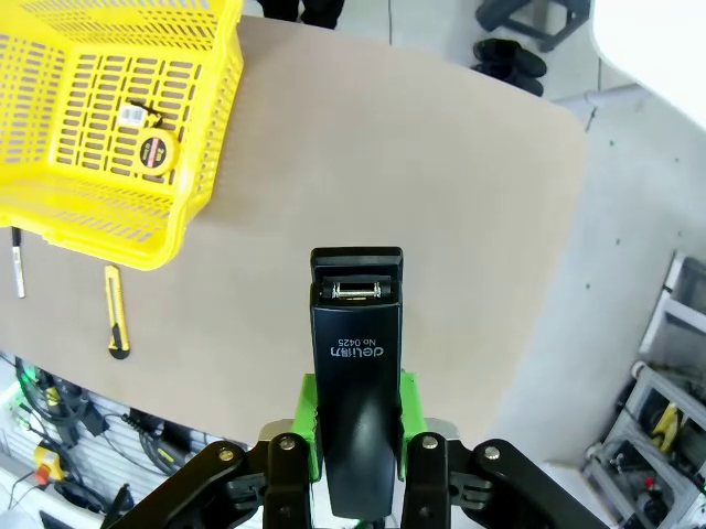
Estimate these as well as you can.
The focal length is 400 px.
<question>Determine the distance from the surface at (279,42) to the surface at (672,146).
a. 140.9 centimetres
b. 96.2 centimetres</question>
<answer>a.</answer>
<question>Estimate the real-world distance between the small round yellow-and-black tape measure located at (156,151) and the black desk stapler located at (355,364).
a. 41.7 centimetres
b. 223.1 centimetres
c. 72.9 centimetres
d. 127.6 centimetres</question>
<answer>a.</answer>
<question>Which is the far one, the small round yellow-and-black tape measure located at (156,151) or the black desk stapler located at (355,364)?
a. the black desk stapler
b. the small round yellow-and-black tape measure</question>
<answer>b.</answer>
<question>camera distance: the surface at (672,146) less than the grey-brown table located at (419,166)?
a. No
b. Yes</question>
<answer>a.</answer>
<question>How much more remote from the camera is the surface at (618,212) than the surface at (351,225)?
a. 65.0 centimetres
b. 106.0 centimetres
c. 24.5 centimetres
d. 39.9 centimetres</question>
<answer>a.</answer>
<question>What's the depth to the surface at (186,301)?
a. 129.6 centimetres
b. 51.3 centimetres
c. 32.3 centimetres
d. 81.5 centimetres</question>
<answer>b.</answer>
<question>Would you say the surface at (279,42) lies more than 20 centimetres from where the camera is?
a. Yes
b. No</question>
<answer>a.</answer>
